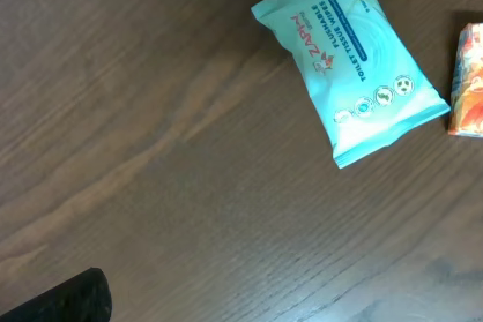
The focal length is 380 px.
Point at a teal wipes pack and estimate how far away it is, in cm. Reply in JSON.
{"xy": [377, 99], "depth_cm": 25.1}
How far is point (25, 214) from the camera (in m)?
0.30
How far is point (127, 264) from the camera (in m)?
0.29
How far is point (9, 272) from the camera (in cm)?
30.1
